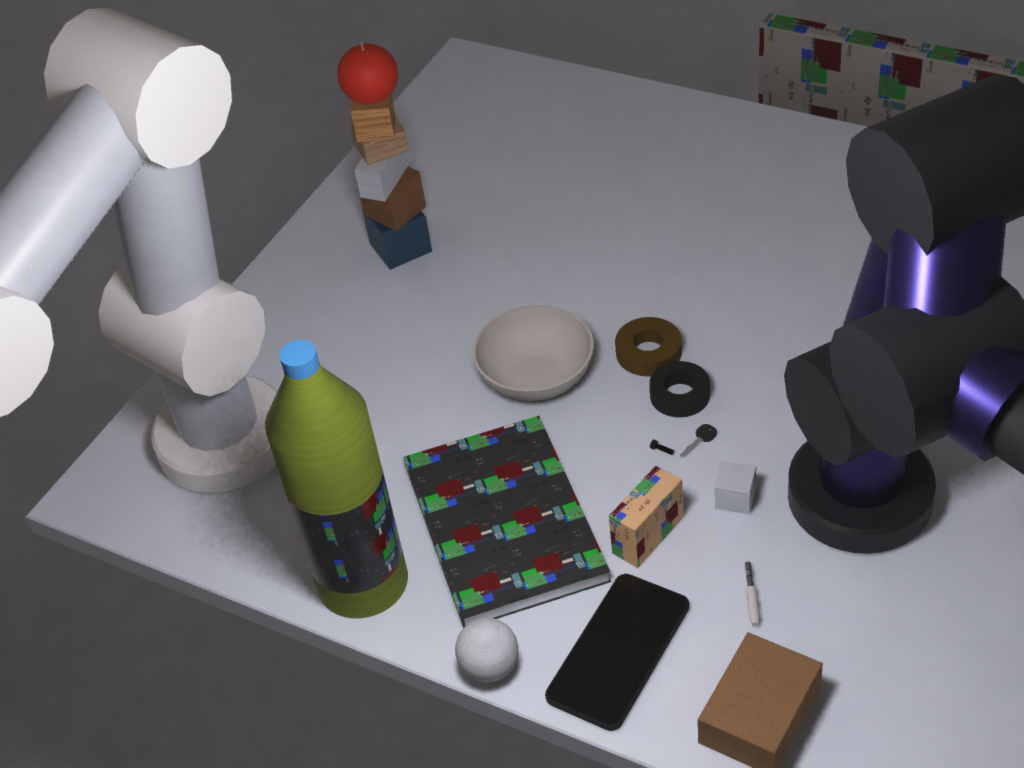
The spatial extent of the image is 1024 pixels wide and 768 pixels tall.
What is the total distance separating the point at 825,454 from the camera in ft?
4.531

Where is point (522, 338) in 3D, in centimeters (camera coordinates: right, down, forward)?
(1.1, -4.9, 166.6)

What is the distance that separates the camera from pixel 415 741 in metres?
2.392

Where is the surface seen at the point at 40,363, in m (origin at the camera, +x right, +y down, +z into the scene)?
(-0.385, -0.017, 1.262)

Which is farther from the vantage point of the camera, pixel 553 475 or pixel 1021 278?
pixel 1021 278

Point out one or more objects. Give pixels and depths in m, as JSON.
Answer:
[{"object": "block", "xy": [735, 487], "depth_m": 1.471}, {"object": "cube", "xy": [399, 240], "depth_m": 1.764}]

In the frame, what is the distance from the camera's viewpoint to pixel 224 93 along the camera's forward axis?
1.336m

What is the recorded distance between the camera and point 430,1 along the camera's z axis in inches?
150.81

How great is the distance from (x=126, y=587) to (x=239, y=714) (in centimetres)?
35.1

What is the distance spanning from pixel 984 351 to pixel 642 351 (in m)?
0.582

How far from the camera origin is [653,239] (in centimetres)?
177.7

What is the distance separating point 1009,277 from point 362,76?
72.7 centimetres

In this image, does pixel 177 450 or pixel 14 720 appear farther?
pixel 14 720

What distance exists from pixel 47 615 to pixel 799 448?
1.594m

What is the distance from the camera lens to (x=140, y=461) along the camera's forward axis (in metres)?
1.618

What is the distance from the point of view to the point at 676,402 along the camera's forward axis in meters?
1.574

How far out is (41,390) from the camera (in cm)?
301.5

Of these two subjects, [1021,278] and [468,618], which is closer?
[468,618]
